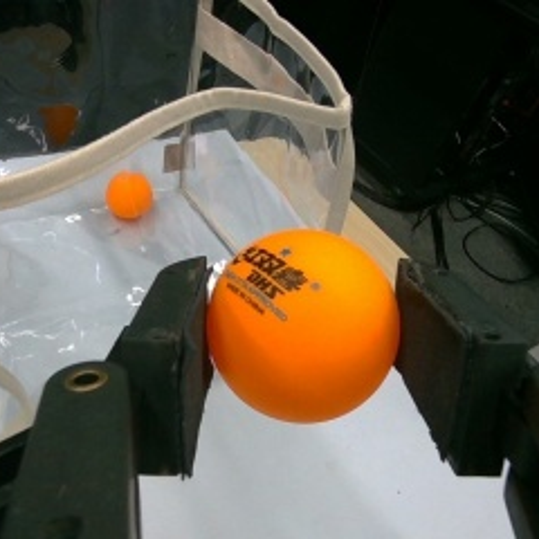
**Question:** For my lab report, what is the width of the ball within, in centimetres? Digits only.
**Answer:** 4.0

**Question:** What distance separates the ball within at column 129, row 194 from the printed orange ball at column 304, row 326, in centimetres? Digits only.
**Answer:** 37.3

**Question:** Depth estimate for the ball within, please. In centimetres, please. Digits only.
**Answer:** 41.8

